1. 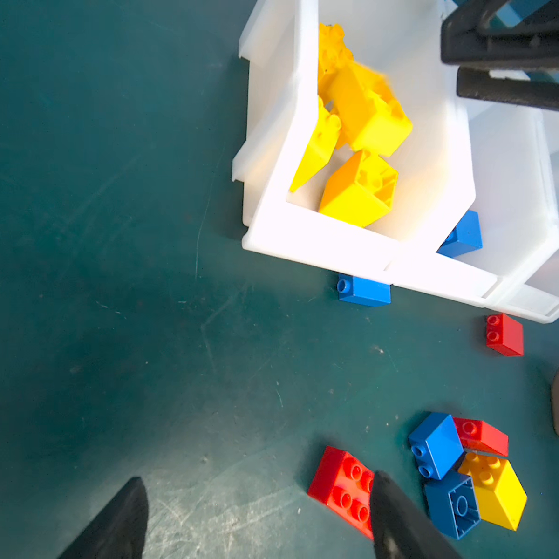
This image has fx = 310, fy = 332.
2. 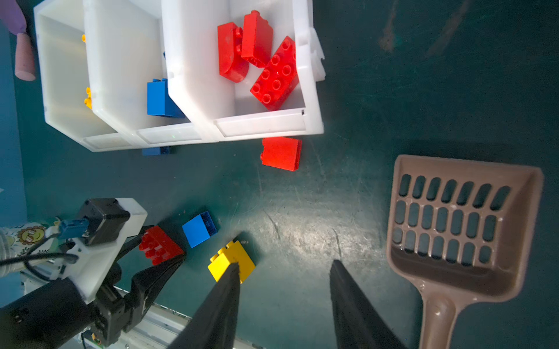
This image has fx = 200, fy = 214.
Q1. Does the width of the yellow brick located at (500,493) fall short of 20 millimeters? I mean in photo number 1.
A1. no

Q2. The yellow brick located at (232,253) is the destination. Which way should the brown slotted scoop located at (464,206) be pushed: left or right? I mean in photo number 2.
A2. left

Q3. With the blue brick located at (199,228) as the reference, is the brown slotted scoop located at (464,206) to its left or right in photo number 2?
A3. right

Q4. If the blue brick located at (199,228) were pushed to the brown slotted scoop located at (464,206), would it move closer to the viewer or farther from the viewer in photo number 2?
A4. closer

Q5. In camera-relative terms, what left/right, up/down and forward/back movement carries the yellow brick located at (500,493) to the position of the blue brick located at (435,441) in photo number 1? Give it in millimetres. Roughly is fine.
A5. 52 millimeters to the left, then 39 millimeters up, then 4 millimeters back

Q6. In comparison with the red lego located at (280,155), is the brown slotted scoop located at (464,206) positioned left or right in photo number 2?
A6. right

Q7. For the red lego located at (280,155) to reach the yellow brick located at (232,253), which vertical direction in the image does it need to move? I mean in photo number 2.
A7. down

